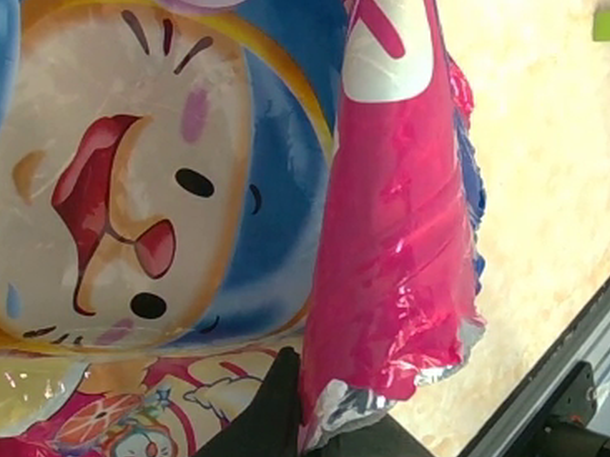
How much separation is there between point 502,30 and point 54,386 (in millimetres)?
471

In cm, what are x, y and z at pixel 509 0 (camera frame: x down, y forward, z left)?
(-17.0, 54.3, -15.3)

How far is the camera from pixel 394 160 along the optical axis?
0.098 m

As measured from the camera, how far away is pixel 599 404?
739 mm

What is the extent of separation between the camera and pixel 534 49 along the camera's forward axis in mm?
574

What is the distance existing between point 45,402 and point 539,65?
1.710 feet

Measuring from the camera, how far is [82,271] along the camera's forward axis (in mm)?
153

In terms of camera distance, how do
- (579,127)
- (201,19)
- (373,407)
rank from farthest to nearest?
(579,127) → (201,19) → (373,407)

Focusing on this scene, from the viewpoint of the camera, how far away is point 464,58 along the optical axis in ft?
1.679

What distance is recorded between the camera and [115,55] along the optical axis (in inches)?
5.73

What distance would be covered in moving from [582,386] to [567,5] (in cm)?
36.4

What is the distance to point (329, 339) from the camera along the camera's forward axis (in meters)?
0.096

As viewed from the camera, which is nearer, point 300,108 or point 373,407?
point 373,407

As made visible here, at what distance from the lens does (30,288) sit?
15.2cm

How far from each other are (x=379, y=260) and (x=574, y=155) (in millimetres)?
602

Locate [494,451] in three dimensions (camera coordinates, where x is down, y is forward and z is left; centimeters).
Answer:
(19.2, 60.7, -16.3)

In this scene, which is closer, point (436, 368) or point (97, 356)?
point (436, 368)

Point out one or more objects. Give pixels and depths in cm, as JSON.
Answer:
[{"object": "bag", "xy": [15, 150], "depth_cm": 14.6}]
